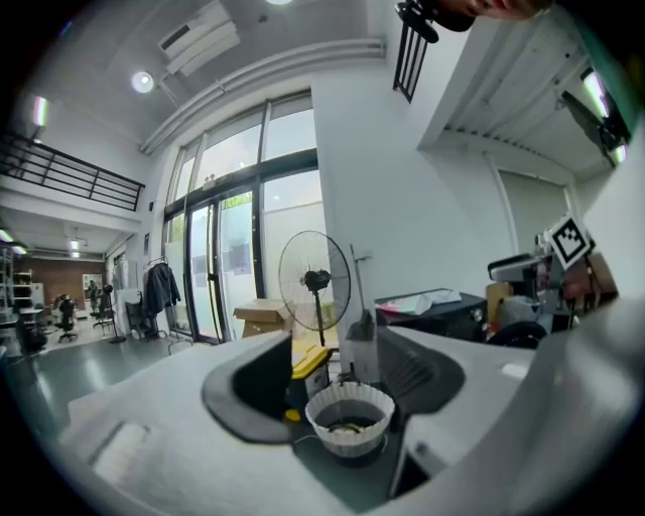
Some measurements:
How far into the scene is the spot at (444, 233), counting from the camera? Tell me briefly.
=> The camera depth at the spot at (444, 233) is 1.33 meters.
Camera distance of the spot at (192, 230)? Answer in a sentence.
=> From where the picture was taken, the spot at (192, 230) is about 2.18 meters away.
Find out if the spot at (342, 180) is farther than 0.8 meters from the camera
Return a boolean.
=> true
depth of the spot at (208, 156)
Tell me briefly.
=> The spot at (208, 156) sits 2.31 meters from the camera.
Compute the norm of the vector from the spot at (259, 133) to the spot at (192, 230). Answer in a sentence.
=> The spot at (259, 133) and the spot at (192, 230) sit about 2.10 meters from each other.
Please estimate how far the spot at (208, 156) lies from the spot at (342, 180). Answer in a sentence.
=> The segment joining the spot at (208, 156) and the spot at (342, 180) has a length of 3.03 meters.
